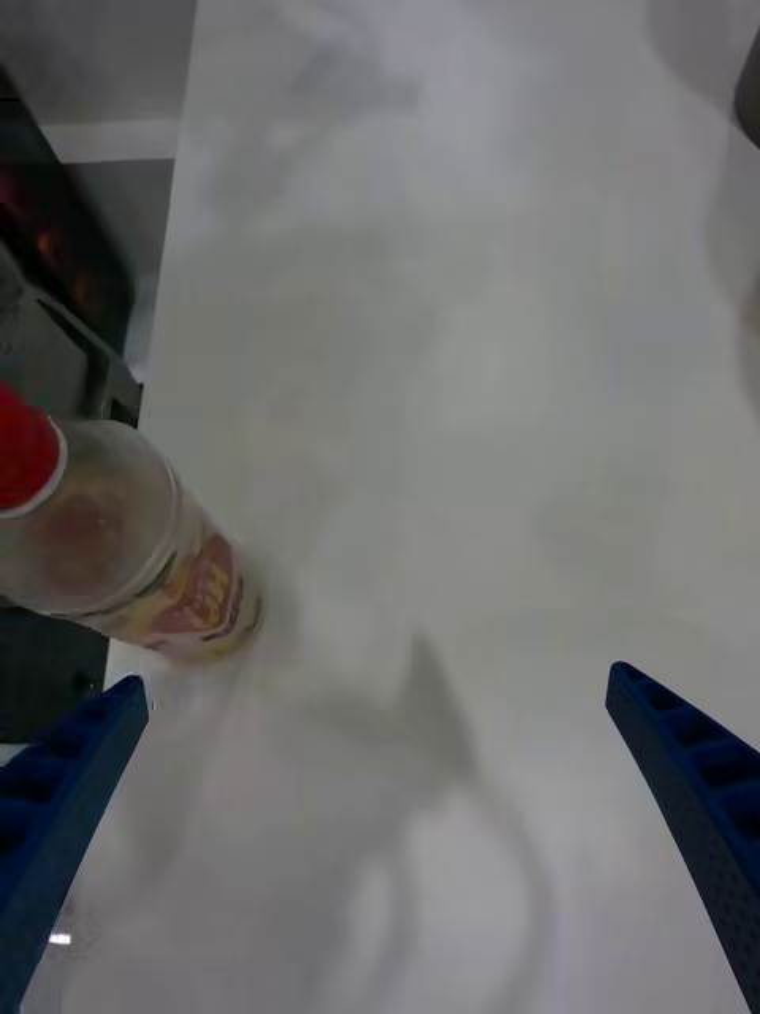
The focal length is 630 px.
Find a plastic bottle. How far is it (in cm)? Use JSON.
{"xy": [119, 555], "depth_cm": 19.0}
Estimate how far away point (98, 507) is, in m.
0.182
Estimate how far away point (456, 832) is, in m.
0.299
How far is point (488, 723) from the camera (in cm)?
31.6
